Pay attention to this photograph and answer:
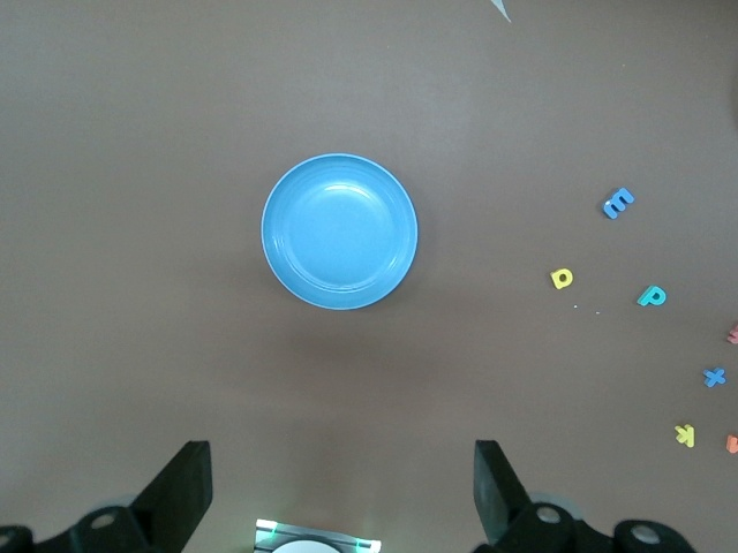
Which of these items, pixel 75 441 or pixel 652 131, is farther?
pixel 75 441

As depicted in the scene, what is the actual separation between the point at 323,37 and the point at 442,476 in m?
0.622

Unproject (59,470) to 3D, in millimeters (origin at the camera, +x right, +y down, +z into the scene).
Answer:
(-480, 290, 679)

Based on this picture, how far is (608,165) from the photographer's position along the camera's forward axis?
560 millimetres

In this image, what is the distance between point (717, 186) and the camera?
1.847ft

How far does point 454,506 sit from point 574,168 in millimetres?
516

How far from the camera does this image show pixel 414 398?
2.091 ft

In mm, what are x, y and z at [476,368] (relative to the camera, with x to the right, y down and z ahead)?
(146, 121, 625)

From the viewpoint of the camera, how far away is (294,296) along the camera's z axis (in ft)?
1.994

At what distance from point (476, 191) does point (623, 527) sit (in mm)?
509

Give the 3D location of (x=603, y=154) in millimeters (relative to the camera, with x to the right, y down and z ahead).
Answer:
(290, -159, 557)

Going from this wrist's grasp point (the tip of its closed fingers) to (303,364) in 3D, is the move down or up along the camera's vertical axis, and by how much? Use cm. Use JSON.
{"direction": "down", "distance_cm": 5.5}

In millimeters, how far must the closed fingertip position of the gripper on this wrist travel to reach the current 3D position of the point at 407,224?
425

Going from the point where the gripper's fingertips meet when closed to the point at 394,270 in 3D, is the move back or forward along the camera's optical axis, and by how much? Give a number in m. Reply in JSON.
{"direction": "forward", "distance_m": 0.415}

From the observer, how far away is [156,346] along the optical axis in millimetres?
629

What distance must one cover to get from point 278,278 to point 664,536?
52.1cm

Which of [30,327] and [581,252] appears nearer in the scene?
[581,252]

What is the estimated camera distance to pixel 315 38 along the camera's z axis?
1.755ft

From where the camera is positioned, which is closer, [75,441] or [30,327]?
[30,327]

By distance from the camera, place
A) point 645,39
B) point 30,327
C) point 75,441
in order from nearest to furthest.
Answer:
1. point 645,39
2. point 30,327
3. point 75,441

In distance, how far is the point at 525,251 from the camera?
1.927ft

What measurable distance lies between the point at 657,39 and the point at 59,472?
1017 mm

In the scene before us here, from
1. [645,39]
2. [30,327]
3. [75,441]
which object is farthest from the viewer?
[75,441]

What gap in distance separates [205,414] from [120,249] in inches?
10.30

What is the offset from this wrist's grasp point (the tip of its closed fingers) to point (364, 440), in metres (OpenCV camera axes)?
(-0.001, 0.172, 0.491)

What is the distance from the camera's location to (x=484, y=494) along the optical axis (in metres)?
0.137

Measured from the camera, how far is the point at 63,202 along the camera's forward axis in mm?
586
